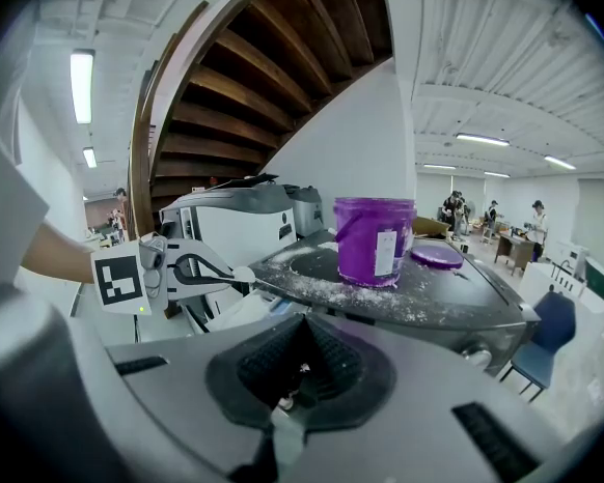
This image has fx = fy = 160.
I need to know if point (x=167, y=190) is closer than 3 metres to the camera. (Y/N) Y.
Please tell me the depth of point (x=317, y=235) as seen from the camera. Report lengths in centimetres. Around 67.4 centimetres.
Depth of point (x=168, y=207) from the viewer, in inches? Around 24.8 inches.
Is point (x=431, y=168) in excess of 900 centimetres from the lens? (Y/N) N.
